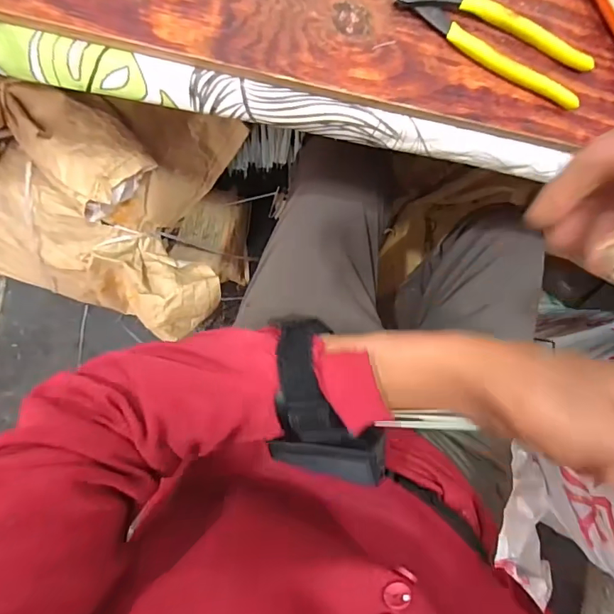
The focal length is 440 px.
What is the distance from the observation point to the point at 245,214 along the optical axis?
96.0 centimetres

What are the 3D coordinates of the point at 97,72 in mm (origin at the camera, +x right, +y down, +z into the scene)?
(-152, -178, 346)

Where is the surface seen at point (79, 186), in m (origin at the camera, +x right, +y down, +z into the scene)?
(-0.264, -0.149, 0.567)

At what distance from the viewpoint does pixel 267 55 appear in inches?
12.72

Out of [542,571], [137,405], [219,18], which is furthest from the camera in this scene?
[542,571]

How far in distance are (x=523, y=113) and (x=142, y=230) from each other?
60.6cm

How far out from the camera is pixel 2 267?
0.92 meters

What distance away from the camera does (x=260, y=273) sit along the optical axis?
539 mm

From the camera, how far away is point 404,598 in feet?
0.68

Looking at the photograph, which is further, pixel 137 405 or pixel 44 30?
pixel 44 30

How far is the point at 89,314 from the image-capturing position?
3.581ft

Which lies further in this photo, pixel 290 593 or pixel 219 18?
pixel 219 18

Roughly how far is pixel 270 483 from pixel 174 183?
49.7 centimetres

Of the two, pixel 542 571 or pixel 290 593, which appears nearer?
pixel 290 593

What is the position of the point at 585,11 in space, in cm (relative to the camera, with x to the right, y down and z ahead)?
(23.5, -24.9, 32.6)

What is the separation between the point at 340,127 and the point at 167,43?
0.443ft

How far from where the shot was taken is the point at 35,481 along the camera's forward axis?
0.702ft

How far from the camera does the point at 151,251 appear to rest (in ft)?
2.51

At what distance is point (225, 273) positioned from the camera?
0.93 m

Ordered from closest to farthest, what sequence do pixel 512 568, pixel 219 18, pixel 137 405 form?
pixel 137 405 < pixel 219 18 < pixel 512 568

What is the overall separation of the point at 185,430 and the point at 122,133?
1.493ft

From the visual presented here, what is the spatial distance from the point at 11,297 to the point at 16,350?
4.61 inches

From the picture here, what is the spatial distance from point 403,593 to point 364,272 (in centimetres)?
37.4
